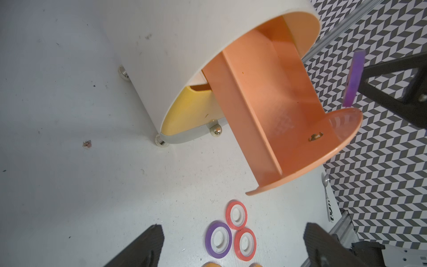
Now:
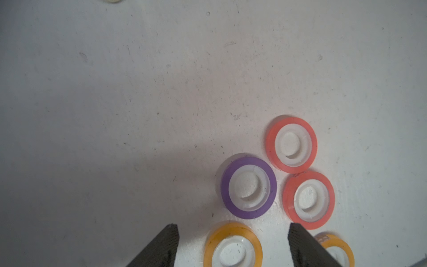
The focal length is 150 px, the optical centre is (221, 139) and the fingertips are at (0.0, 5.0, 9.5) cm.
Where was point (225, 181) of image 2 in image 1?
[209, 237]
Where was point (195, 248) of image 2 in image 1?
out of view
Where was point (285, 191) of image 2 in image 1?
[235, 240]
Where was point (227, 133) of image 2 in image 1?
[208, 210]
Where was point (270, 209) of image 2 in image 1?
[229, 252]
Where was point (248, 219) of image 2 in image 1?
[219, 258]
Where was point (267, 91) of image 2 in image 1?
[225, 188]
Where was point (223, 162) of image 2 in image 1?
[207, 226]
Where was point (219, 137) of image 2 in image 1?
[204, 212]
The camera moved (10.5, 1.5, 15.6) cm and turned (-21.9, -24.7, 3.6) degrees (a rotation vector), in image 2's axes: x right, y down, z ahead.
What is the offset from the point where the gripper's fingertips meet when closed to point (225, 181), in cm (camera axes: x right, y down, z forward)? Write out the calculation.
Same point in image 1: (209, 237)
Lens distortion: small
With the camera's turn undone = (209, 237) rotated by (21.9, 24.7, -3.6) degrees = (278, 170)
Shift in x = 278 − 225 = 53 px
Pixels from centre = 278 − 221 = 57 px
Depth = (focal length × move right − pixels from centre × move ahead) ÷ shift = (150 × 10.5 − 57 × 15.6) ÷ 53 = (1575 − 889.2) ÷ 53 = 685.8 ÷ 53 = 12.9 cm
Right of the camera ≈ 0.3 cm
Down from the camera ≈ 3.4 cm
Offset = (right, down, depth) − fingertips = (0.3, 3.4, 12.9) − (0.0, 5.0, 9.5) = (0.3, -1.6, 3.4) cm
If I closed now, would that point be between the fingertips? no
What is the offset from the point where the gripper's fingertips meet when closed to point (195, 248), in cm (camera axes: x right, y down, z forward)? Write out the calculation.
Same point in image 1: out of view, so can't triangulate
Depth by eye ≈ 13.6 cm
Right of the camera ≈ -2.4 cm
Down from the camera ≈ 9.3 cm
Offset = (right, down, depth) − fingertips = (-2.4, 9.3, 13.6) − (0.0, 5.0, 9.5) = (-2.4, 4.3, 4.1) cm
If I closed now, would that point be between the fingertips? no
